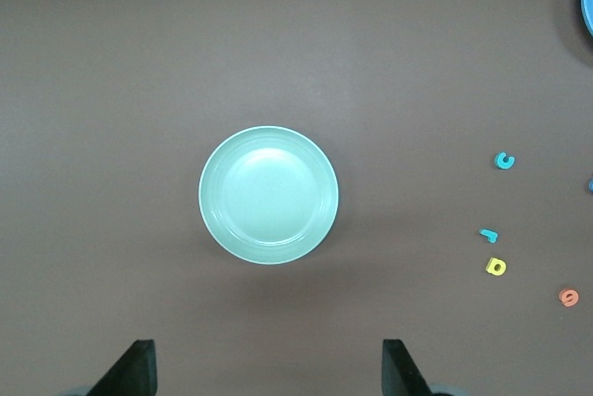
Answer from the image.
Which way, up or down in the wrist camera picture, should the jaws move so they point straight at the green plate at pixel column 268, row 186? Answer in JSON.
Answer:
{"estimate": "up"}
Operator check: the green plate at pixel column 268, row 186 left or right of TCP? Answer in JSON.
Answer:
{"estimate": "left"}
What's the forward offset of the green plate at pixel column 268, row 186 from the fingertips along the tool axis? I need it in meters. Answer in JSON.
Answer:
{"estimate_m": 0.403}
